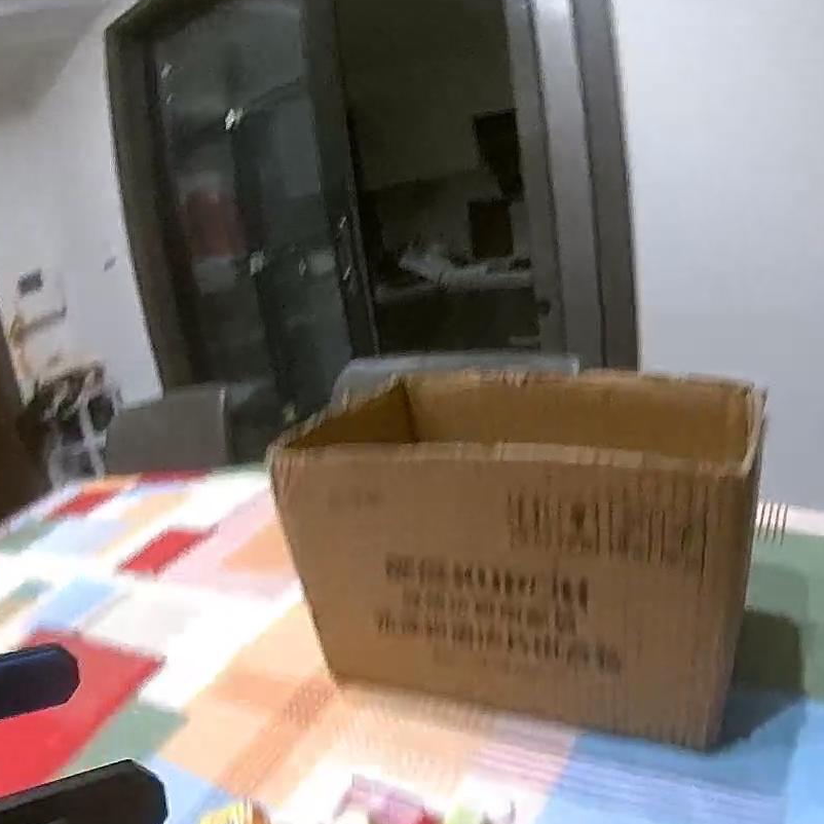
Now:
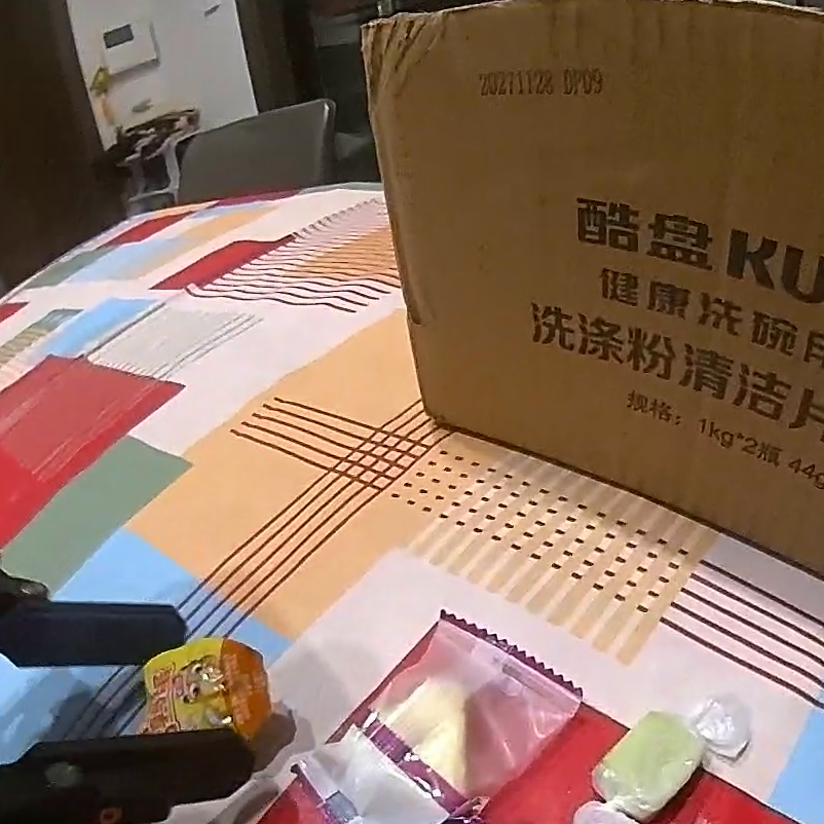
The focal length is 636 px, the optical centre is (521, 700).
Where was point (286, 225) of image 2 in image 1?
[207, 513]
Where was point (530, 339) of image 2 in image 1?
[376, 628]
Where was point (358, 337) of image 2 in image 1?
[279, 622]
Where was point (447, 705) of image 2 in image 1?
[360, 822]
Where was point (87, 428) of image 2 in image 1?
[100, 690]
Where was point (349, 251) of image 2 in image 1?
[260, 543]
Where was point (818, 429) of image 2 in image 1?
[521, 648]
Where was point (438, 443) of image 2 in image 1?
[338, 689]
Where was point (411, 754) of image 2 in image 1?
out of view
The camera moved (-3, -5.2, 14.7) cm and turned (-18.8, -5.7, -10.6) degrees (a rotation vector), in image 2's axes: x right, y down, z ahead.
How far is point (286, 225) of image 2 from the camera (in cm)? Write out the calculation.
Match in image 1: (207, 513)
Lens distortion: too large to triangulate
Estimated depth ~ 42.1 cm
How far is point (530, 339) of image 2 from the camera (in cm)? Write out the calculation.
Match in image 1: (376, 628)
Lens distortion: too large to triangulate
Estimated depth ~ 16.0 cm
